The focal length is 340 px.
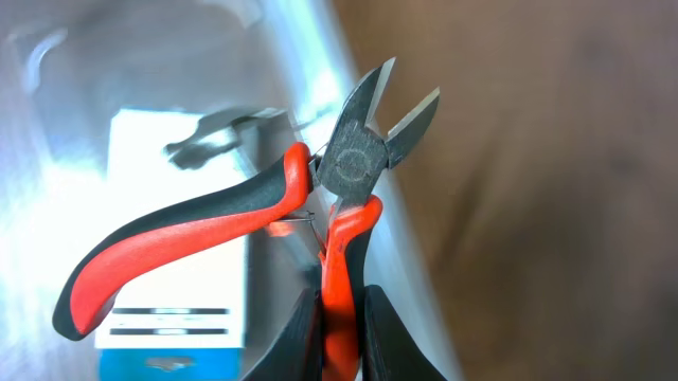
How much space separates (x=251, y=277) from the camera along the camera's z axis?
21.9cm

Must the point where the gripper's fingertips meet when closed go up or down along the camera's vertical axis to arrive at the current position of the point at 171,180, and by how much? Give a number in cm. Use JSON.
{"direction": "up", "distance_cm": 4.0}

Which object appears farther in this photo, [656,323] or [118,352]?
[656,323]

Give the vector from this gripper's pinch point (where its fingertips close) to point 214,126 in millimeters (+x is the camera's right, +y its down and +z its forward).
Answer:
(-69, -70, 100)

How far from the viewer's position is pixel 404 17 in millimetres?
238

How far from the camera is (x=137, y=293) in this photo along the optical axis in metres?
0.185

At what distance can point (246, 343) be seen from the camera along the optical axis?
21.6cm

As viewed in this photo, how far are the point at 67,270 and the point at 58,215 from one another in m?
0.034

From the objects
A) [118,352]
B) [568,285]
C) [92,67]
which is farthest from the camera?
[568,285]

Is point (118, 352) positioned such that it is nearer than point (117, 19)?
Yes

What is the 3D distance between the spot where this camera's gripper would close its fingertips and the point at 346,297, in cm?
1.5

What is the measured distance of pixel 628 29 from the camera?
9.94 inches

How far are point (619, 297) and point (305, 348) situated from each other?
27.9 centimetres

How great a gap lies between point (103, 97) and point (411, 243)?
0.221 m

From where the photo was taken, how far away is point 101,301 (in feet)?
0.305

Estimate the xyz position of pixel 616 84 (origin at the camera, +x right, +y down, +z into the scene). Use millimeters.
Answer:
(205, -77, 249)

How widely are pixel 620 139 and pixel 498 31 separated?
0.390 ft

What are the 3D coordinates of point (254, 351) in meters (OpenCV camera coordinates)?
(-0.051, 0.103, 0.217)

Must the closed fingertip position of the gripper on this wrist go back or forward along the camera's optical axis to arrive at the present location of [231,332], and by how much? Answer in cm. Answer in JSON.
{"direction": "forward", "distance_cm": 9.5}

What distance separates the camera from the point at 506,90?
242 mm

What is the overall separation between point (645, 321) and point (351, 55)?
28.0 cm

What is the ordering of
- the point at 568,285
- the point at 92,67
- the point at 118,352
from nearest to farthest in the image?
the point at 118,352 → the point at 92,67 → the point at 568,285

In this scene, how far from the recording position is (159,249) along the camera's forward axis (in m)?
0.088

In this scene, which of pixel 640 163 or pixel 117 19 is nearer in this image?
pixel 117 19

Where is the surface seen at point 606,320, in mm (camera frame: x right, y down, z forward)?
(191, 93, 240)

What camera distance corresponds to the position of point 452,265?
232 millimetres

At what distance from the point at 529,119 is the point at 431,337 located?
0.166 m
